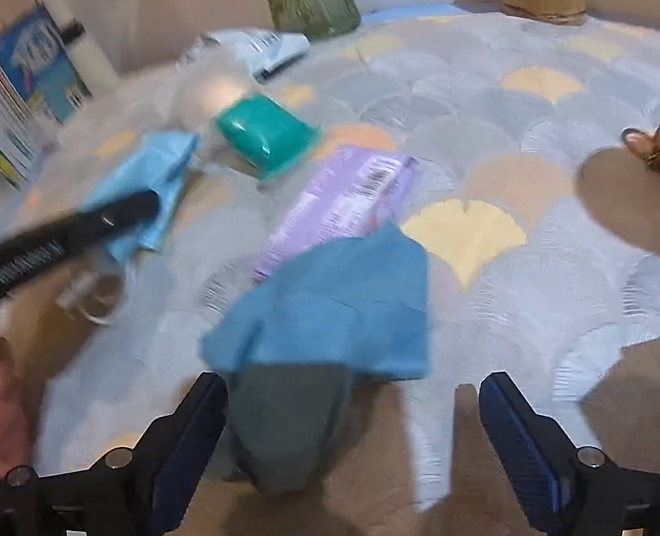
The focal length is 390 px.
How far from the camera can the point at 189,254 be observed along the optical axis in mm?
211

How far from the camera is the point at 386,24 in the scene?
0.33 meters

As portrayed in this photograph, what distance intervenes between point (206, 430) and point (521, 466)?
80 millimetres

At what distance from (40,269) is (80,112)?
1.323ft

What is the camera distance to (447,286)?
0.15 meters

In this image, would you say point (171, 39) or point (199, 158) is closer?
point (199, 158)

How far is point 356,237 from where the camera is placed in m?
0.16

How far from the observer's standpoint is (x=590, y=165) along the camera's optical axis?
0.546 feet

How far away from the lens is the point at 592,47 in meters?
0.23

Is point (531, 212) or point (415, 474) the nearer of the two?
point (415, 474)

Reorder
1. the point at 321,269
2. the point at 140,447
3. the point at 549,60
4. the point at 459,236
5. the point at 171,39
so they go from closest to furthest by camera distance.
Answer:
1. the point at 140,447
2. the point at 321,269
3. the point at 459,236
4. the point at 549,60
5. the point at 171,39

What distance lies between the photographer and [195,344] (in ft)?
0.57

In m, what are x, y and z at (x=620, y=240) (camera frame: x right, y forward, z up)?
(0.131, 0.139, 0.013)

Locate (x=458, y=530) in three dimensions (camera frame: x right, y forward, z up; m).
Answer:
(0.041, 0.101, -0.087)

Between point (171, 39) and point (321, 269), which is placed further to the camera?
point (171, 39)

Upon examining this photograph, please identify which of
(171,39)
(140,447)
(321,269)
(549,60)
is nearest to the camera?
(140,447)

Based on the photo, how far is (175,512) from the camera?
0.07 metres

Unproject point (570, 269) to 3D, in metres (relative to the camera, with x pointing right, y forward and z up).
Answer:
(0.101, 0.141, 0.000)

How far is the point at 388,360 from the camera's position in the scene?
0.13 m

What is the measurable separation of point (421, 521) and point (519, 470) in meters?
0.05

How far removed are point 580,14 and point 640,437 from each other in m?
0.38

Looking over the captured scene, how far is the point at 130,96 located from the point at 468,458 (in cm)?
49.4

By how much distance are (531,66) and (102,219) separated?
29.4 centimetres
